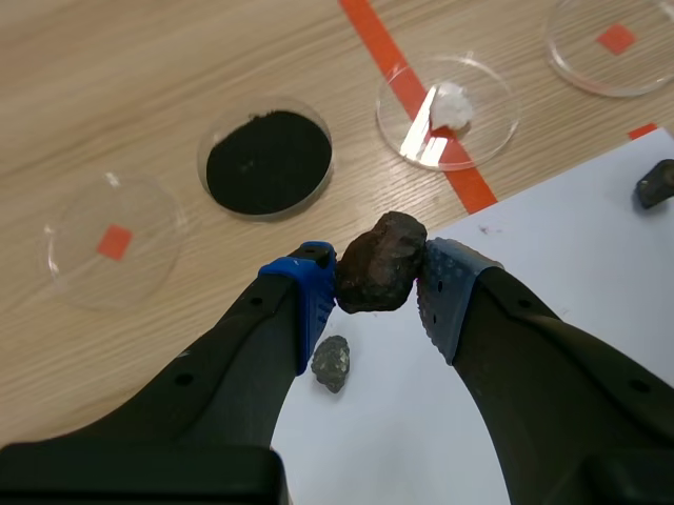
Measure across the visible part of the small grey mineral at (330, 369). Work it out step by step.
Actual size ≈ 2.7 cm
Edges: (330, 337), (330, 390)
Apparent size = 390 - 337 = 53 px
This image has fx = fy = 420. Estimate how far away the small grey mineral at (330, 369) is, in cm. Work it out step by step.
Depth = focal length * actual size / apparent size = 420 * 2.7 / 53 = 21.4 cm
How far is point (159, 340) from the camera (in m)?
0.24
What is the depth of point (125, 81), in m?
0.31
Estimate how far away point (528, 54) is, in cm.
28.3
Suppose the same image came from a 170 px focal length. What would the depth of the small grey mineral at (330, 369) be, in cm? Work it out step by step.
Depth = focal length * actual size / apparent size = 170 * 2.7 / 53 = 8.7 cm
